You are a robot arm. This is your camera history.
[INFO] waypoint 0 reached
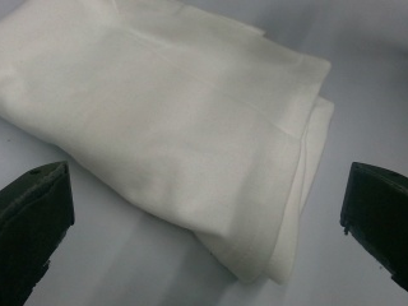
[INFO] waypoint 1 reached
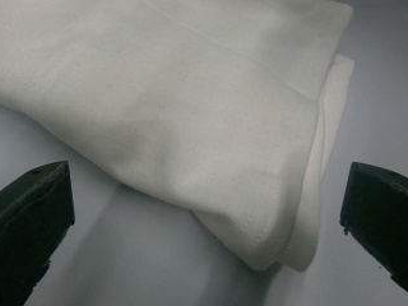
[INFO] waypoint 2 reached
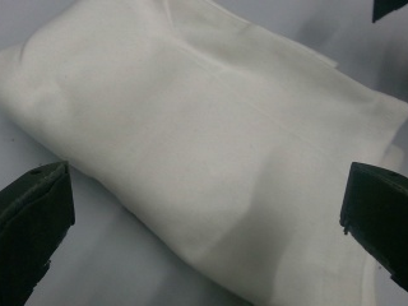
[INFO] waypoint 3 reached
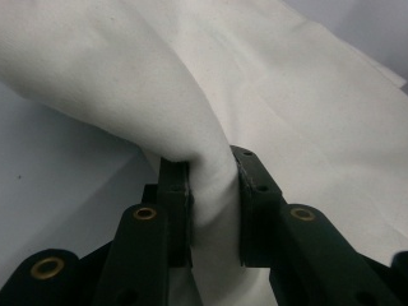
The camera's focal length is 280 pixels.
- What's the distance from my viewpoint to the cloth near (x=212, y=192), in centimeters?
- about 8.1 cm
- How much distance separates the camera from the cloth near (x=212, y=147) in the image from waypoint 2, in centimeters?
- about 12.9 cm
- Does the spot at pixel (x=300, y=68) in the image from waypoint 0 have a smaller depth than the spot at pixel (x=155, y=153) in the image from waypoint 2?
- no
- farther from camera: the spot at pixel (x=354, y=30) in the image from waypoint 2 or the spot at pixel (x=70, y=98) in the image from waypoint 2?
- the spot at pixel (x=354, y=30) in the image from waypoint 2
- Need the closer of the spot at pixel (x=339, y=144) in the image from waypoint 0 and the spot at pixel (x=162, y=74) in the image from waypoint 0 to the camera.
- the spot at pixel (x=162, y=74) in the image from waypoint 0
